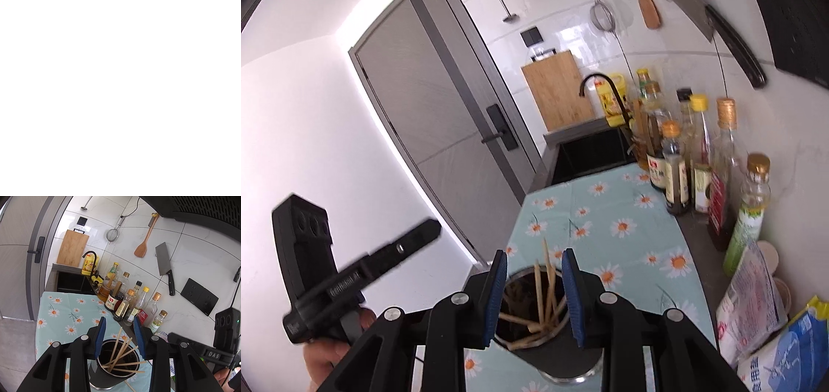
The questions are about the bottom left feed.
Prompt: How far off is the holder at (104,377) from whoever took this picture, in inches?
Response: Around 5.8 in

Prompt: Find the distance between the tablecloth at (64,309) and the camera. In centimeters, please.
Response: Around 44.8 cm

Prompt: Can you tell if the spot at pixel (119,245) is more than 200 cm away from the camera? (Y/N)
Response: N

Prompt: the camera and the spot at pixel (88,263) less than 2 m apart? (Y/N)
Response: Y

